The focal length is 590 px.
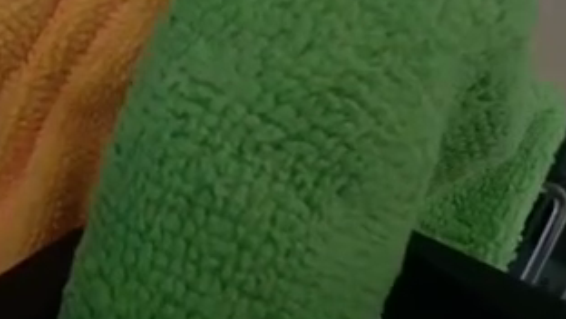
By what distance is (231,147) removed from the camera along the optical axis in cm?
7.0

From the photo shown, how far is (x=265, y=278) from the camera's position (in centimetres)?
7.0

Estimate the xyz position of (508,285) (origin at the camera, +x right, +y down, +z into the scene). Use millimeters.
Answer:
(29, 17, 83)

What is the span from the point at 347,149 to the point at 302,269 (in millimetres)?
15

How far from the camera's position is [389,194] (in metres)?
0.077

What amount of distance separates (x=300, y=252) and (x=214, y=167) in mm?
15

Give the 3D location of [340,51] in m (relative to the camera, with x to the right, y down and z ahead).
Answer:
(0.007, -0.013, 0.072)

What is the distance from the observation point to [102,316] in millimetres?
69

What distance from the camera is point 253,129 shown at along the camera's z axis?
0.070 metres

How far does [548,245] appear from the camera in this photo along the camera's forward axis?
0.334 metres

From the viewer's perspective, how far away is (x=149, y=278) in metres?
0.068

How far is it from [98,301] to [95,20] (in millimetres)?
52

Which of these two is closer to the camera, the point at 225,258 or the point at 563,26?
the point at 225,258

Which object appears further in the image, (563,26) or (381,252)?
(563,26)

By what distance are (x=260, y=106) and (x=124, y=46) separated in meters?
0.037

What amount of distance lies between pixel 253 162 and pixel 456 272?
0.036 metres

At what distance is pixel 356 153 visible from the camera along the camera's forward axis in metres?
0.074

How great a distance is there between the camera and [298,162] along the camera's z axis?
0.072 meters

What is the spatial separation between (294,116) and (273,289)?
0.81 inches

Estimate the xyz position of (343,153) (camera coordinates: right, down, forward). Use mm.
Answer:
(7, -1, 73)

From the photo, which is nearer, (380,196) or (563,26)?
(380,196)
